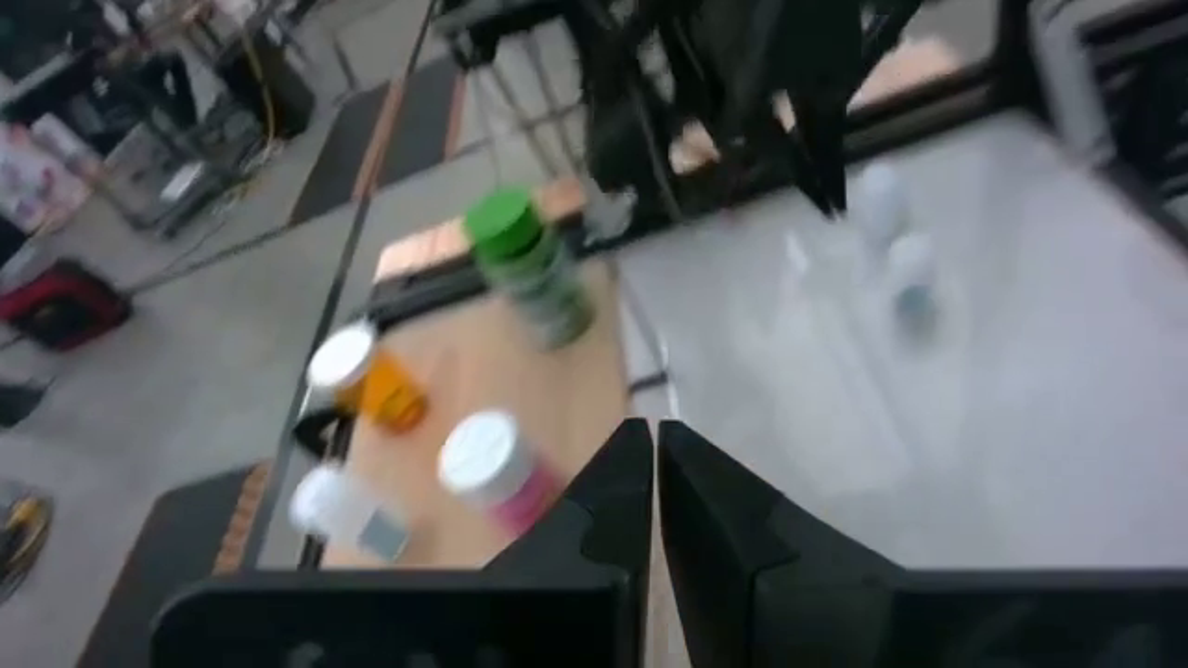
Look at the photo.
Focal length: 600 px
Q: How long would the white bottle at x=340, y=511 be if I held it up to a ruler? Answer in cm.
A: Best guess, 6.3 cm.
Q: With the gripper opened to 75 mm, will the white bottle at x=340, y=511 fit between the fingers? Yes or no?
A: yes
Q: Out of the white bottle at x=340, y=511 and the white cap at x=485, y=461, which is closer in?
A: That would be the white cap.
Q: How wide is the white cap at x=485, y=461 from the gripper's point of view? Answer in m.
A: Around 0.038 m, I'd say.
